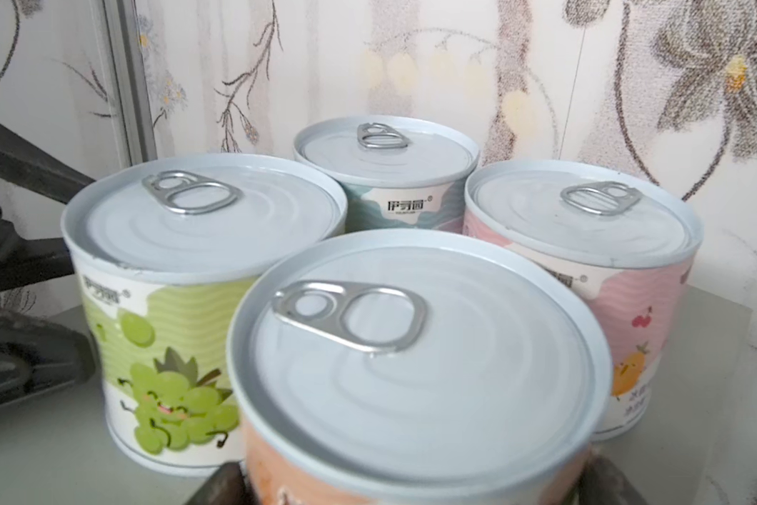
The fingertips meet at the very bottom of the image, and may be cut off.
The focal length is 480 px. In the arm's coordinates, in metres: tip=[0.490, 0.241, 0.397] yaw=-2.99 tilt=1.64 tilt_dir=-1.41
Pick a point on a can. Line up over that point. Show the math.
Can: at (420, 363)
Where the gripper would land: (407, 489)
Gap right in the picture ~ 0.000 m
Gap up in the picture ~ 0.008 m
Picture right, in the arm's axes = (cos(yaw), sin(yaw)) = (cos(-2.99), sin(-2.99)) = (-0.989, -0.151)
Picture up, in the arm's axes = (-sin(yaw), cos(yaw)) = (0.151, -0.989)
Move = gap right * picture right + gap up * picture up = 0.000 * (-0.989, -0.151) + 0.008 * (0.151, -0.989) = (0.001, -0.008) m
Target = tip + move = (0.490, 0.241) + (0.001, -0.008) = (0.491, 0.233) m
Distance to move = sqrt(0.001**2 + (-0.008)**2) = 0.008 m
Already lined up (within 0.02 m)? 0.008 < 0.02, so yes
